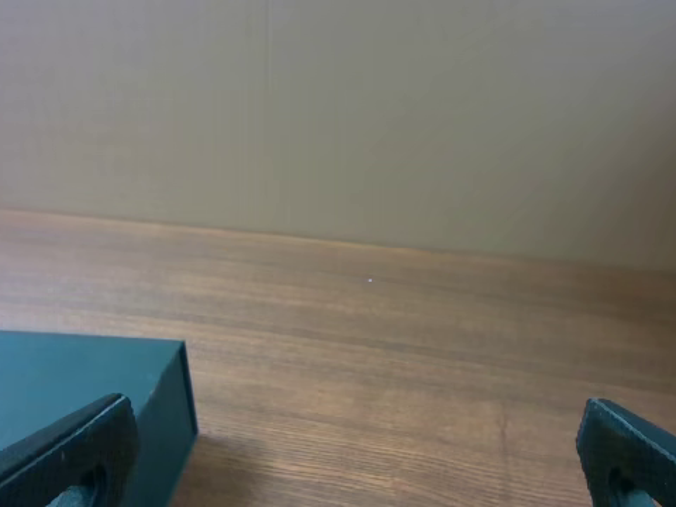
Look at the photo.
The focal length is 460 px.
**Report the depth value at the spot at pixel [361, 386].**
approximately 378 mm

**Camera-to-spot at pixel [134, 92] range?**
approximately 609 mm

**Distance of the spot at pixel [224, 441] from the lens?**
approximately 325 mm

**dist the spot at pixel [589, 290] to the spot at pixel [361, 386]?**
approximately 328 mm

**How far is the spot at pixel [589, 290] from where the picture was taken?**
approximately 532 mm

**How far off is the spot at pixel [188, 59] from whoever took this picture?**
approximately 575 mm

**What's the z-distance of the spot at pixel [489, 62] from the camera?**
approximately 508 mm

